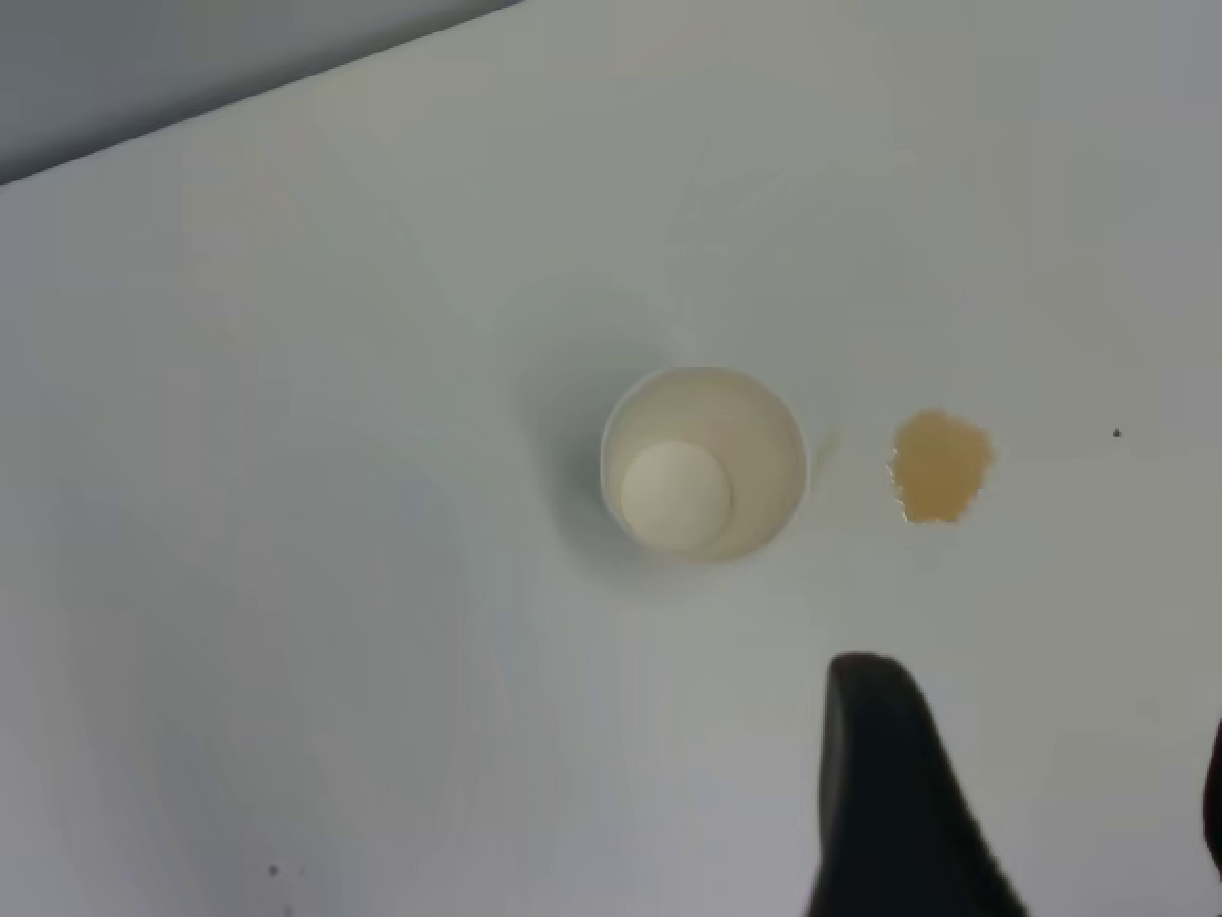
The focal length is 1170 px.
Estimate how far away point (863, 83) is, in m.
0.656
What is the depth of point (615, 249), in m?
0.632
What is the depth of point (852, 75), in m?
0.656
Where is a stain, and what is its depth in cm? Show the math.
Location: (944, 457)
Edges: (909, 518), (959, 419)
Apparent span = √((959 − 909)² + (518 − 419)²) = 111 px
True span ≈ 6.1 cm
Distance = focal length × true span / apparent span = 1170 × 6.1 / 111 = 64.3 cm
